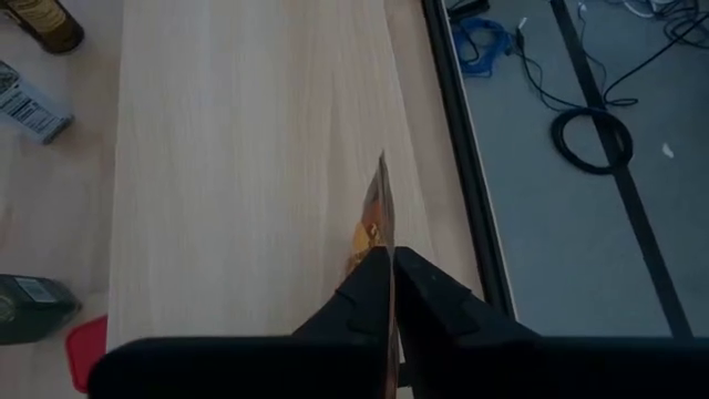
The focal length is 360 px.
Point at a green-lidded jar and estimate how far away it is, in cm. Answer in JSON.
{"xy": [40, 305], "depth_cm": 28.6}
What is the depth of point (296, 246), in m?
0.221
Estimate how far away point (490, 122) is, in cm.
133.8
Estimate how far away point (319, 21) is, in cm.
27.4
